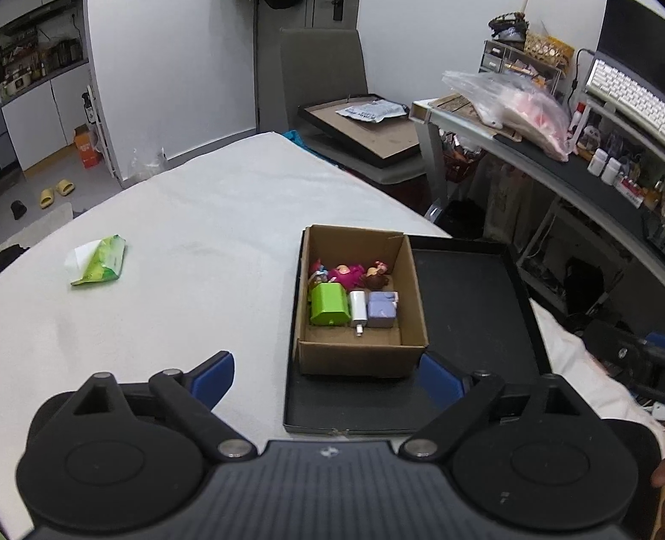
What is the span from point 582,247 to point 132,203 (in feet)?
4.17

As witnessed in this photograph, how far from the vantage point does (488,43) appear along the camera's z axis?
582 millimetres

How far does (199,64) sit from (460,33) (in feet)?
4.14

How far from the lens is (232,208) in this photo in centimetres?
62.6

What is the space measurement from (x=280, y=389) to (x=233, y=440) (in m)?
0.35

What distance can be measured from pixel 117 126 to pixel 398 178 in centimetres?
137.8

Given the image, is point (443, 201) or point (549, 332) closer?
point (549, 332)

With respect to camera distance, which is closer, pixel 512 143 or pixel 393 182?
pixel 512 143

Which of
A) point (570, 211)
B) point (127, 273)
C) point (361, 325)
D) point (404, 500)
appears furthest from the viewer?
point (570, 211)

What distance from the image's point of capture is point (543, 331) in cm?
45.6

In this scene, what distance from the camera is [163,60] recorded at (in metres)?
1.13

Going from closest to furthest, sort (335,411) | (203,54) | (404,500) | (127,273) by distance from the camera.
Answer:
(404,500) → (335,411) → (127,273) → (203,54)

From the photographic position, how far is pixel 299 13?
1101 mm

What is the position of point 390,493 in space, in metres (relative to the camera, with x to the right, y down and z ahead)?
(0.011, 0.039, 0.045)

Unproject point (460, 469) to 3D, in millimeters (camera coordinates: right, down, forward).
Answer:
(25, 39, 49)

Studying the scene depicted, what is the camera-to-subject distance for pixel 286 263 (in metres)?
0.53

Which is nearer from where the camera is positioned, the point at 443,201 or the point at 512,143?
the point at 512,143

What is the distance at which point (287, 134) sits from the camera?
861 millimetres

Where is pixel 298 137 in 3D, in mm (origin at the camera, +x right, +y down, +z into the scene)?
(-99, -396, 886)

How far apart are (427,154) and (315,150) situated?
1.146 ft

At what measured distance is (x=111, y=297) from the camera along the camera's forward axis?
455mm

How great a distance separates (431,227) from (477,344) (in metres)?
0.26

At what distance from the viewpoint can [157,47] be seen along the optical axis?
3.498 feet
